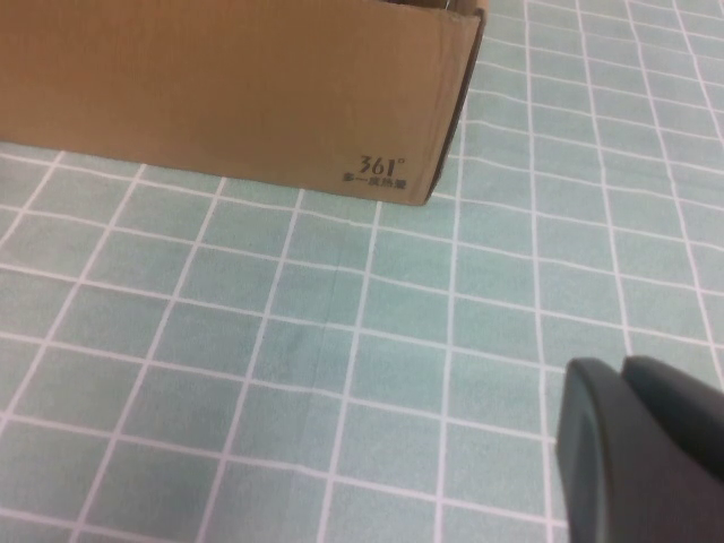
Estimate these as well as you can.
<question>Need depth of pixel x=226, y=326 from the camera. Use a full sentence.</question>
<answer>In this image, the depth of pixel x=226, y=326 is roughly 35.9 cm.</answer>
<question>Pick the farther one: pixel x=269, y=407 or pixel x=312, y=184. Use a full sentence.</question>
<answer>Measured from the camera, the farther of pixel x=269, y=407 and pixel x=312, y=184 is pixel x=312, y=184.</answer>
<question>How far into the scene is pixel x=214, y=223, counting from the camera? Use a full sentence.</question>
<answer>Pixel x=214, y=223 has a depth from the camera of 40.4 cm.</answer>
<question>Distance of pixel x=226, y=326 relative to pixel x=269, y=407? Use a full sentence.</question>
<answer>The distance separating pixel x=269, y=407 and pixel x=226, y=326 is roughly 5.3 cm.</answer>
